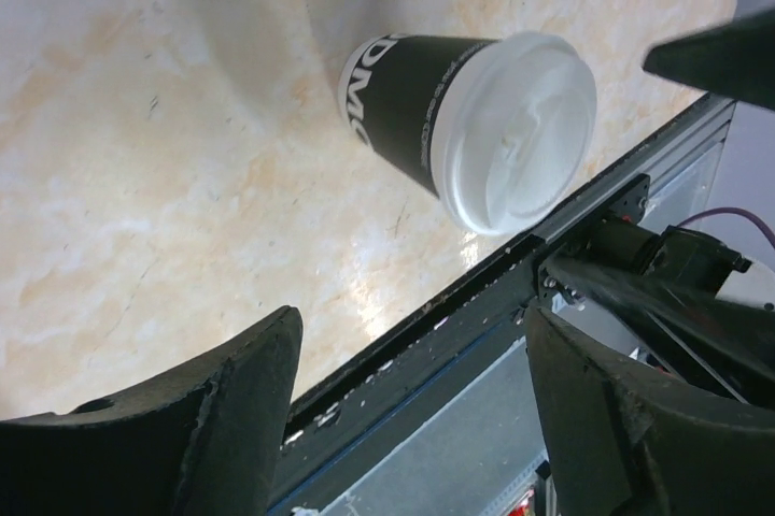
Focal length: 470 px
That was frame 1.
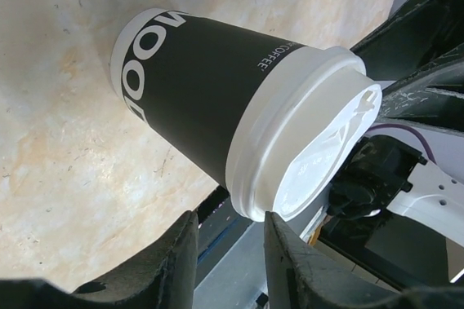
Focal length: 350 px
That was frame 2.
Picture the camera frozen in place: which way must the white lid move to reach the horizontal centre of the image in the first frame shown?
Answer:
Left.
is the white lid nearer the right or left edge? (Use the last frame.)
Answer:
Right.
